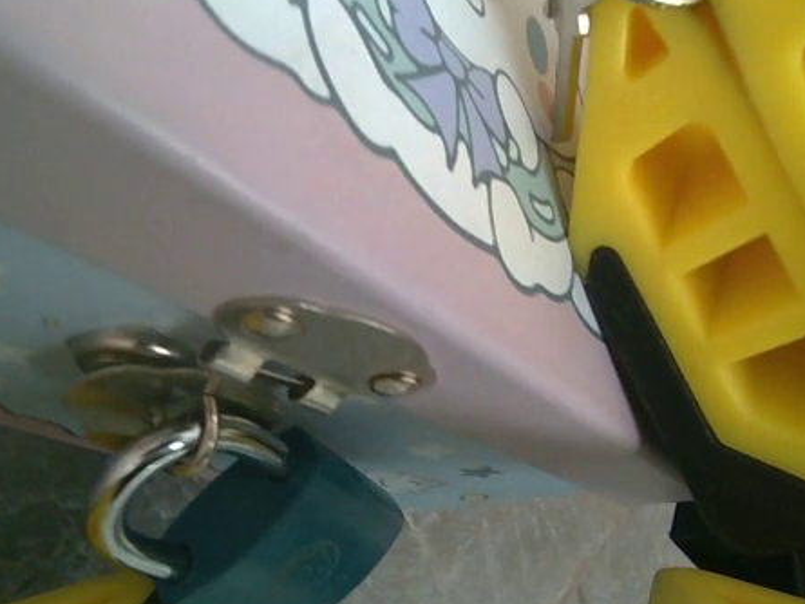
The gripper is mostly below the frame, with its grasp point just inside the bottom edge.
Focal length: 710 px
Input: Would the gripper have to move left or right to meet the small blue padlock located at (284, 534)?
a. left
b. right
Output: a
